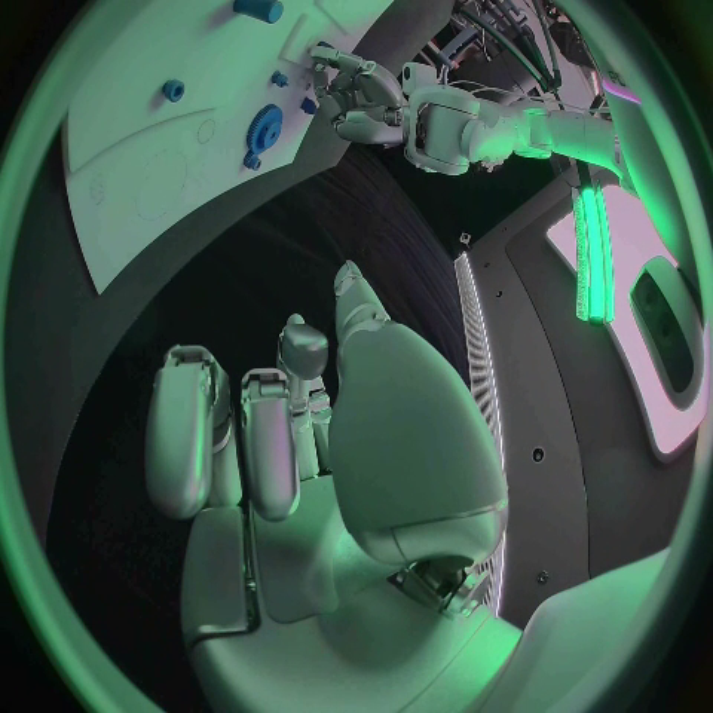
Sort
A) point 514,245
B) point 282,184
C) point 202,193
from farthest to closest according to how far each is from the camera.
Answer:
point 514,245, point 282,184, point 202,193

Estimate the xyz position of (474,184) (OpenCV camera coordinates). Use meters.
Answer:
(1.849, -2.056, 2.244)

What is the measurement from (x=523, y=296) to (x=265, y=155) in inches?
90.76

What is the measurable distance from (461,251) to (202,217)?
3523mm

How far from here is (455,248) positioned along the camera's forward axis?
2.837 metres

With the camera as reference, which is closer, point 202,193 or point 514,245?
point 202,193

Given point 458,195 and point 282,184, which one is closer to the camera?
point 282,184

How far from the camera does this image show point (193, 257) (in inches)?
9.81

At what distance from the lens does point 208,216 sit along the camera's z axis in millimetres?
224

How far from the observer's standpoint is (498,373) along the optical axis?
4.809ft

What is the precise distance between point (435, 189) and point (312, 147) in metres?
2.953

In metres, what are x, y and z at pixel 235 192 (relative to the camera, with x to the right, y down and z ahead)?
(-0.185, -0.211, 0.249)

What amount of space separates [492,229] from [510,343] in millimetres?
1973

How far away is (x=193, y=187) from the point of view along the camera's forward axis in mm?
157

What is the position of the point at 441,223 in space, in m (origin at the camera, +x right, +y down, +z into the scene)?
(1.420, -1.662, 2.686)

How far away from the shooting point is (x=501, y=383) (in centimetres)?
139.8

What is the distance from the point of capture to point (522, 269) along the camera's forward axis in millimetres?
1687

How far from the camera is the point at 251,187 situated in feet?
0.931

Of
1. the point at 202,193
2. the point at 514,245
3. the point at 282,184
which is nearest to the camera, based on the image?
the point at 202,193

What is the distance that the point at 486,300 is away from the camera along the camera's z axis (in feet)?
6.530

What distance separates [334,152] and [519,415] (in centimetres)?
169.0

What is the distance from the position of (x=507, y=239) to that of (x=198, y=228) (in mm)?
3219
